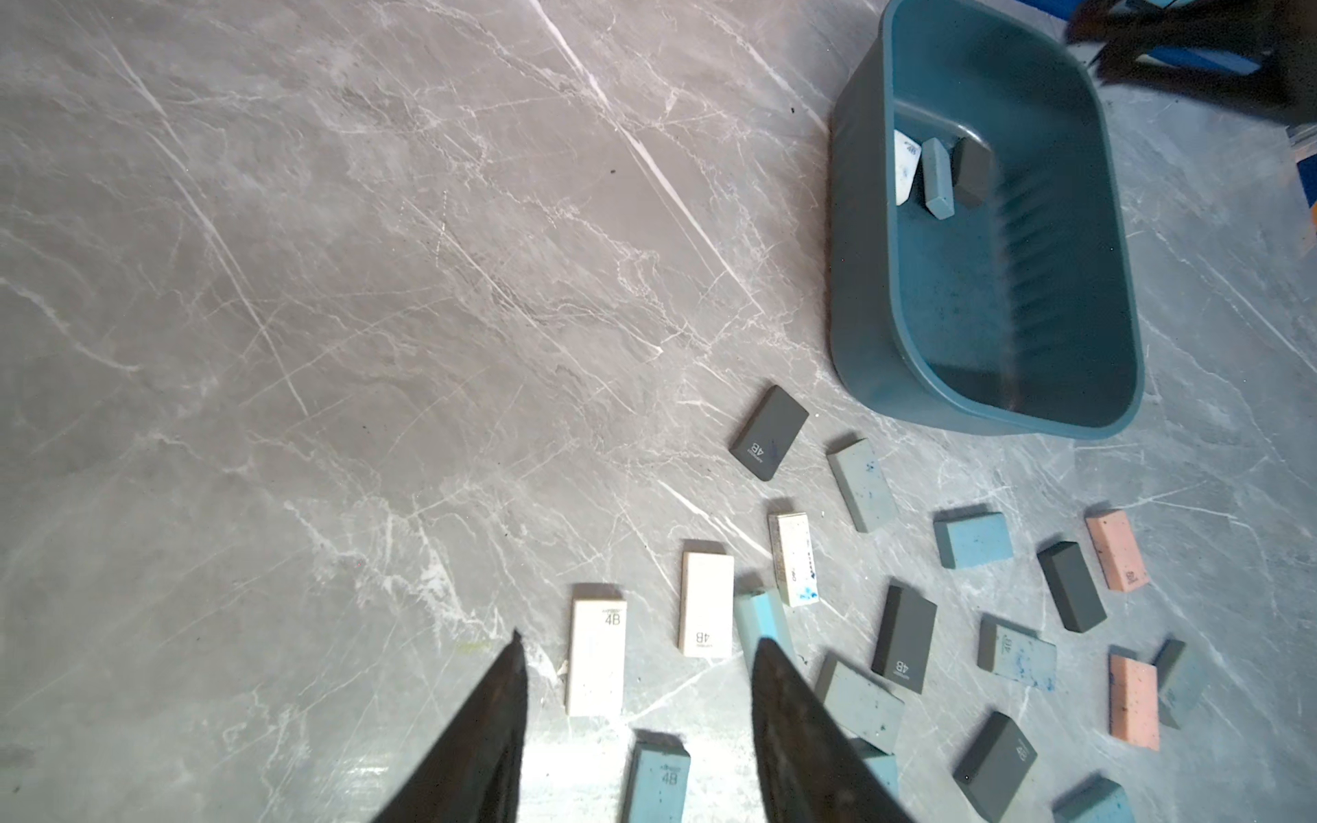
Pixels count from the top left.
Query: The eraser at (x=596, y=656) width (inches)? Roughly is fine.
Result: Around 1 in across.
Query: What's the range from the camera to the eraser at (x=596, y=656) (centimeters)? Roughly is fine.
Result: It's roughly 21 cm from the lens.
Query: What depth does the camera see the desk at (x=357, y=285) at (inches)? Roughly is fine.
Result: I'd estimate 9 in.
